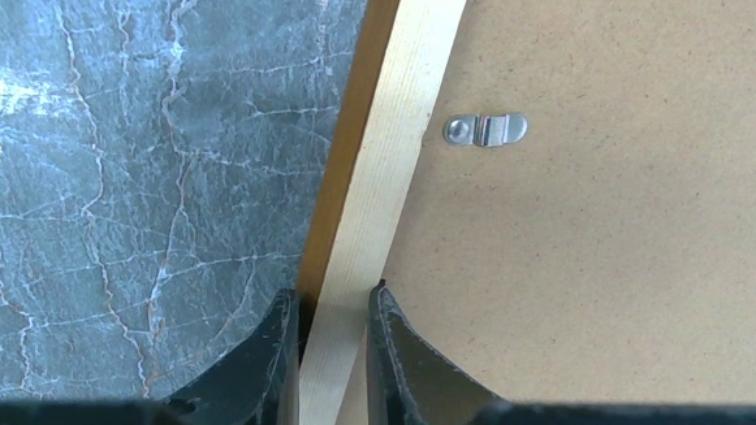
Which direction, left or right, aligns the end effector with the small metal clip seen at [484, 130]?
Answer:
right
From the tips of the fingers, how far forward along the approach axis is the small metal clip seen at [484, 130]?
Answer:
about 3.0 centimetres
